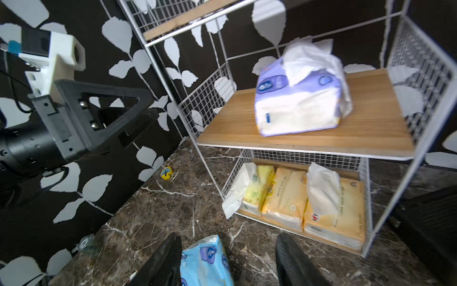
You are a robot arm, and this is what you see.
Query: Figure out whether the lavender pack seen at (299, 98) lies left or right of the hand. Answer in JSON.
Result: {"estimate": "right"}
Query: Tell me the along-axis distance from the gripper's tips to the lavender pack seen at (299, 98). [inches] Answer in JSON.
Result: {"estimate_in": 5.1}
